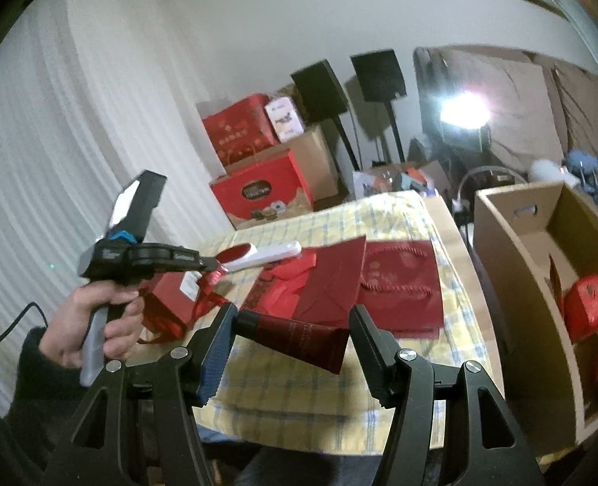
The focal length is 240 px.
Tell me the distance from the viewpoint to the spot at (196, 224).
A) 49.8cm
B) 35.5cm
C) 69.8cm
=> C
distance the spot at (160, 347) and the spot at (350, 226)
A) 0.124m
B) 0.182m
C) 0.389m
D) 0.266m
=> C
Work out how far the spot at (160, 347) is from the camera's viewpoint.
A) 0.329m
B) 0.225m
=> A
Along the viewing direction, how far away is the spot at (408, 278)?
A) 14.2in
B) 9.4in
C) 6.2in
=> B
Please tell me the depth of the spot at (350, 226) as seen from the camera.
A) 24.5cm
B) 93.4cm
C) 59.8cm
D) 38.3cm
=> D
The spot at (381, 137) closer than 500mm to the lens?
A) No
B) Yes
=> A
